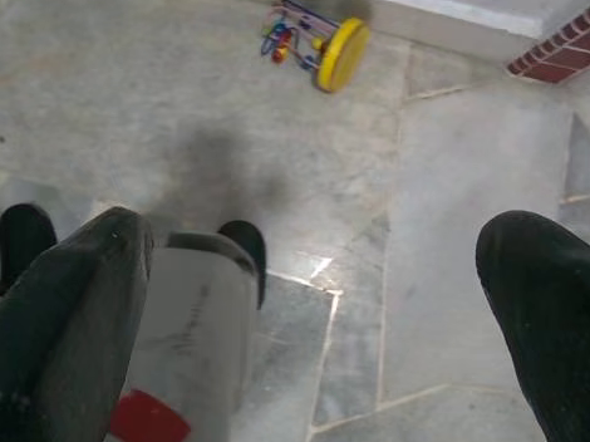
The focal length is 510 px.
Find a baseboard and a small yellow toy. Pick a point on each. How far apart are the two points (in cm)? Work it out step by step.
Baseboard: at (437, 21), depth ≈ 57.5 cm
Small yellow toy: at (337, 43), depth ≈ 55.1 cm
Gap in the image plane ≈ 12.1 cm
Depth gap = 57.5 - 55.1 = 2.4 cm
Total distance = sqrt(gap in the image plane^2 + depth gap^2) = sqrt(12.1^2 + 2.4^2) = 12.3 cm
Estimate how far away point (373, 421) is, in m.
0.620
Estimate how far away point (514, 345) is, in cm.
9.0
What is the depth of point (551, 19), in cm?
52.9
